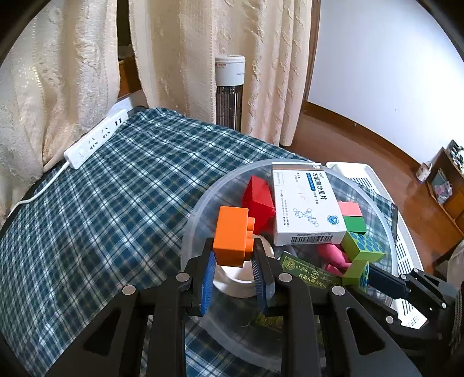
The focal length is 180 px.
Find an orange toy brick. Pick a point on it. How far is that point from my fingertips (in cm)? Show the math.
Where the fingertips would meet: pixel (232, 242), depth: about 13.1 cm
Orange toy brick: pixel (233, 235), depth: about 10.5 cm
Forward = object depth - fingertip depth = 10.5 - 13.1 = -2.6 cm
Right of the fingertips: about 0.1 cm
Down from the fingertips: about -1.2 cm
Distance = sqrt(forward^2 + right^2 + down^2) = sqrt((-2.6)^2 + 0.1^2 + (-1.2)^2) = 2.9 cm
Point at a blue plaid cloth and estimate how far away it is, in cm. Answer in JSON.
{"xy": [101, 203], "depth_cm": 20.8}
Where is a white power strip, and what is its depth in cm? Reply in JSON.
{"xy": [96, 139], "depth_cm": 29.0}
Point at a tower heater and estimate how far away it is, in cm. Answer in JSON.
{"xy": [229, 90], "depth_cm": 50.7}
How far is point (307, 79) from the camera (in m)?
1.801
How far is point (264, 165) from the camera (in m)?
0.210
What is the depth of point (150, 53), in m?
0.334
